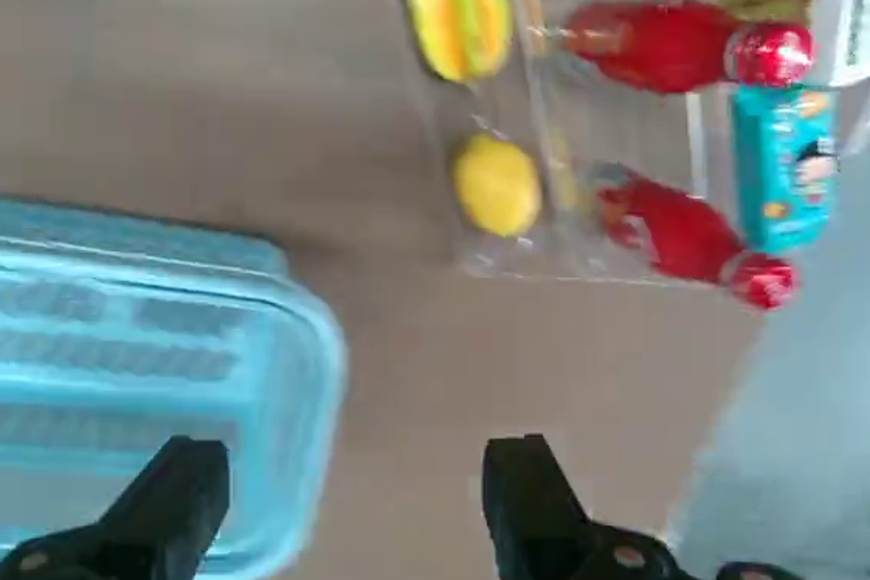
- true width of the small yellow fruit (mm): 79
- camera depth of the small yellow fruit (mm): 475
